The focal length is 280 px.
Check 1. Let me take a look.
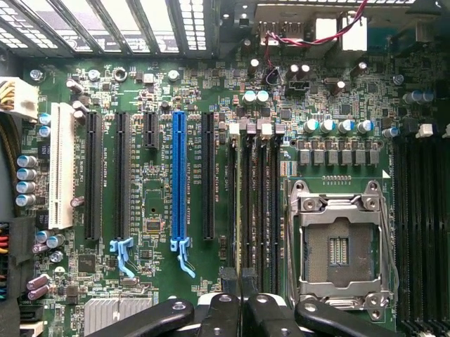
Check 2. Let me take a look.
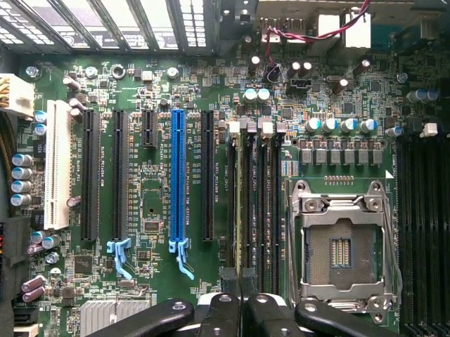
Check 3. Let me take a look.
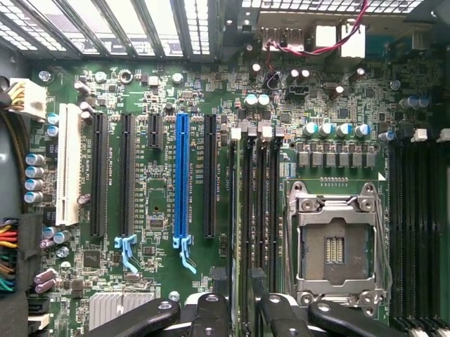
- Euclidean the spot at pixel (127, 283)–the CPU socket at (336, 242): 0.162 metres
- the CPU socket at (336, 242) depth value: 0.211 metres
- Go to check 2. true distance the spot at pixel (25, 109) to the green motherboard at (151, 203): 0.108 metres
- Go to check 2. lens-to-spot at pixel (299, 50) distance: 0.201 metres
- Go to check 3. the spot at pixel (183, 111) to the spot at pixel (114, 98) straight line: 0.053 metres
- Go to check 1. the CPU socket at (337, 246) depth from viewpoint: 0.203 metres
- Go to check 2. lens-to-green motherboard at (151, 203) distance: 0.198 metres
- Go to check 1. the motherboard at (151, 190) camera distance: 0.203 metres
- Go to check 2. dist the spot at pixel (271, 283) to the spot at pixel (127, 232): 0.108 metres
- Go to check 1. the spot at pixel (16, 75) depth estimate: 0.200 metres
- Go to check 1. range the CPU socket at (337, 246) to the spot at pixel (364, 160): 0.067 metres
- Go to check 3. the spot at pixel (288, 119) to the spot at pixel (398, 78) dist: 0.097 metres
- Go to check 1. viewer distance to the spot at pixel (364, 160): 0.204 metres
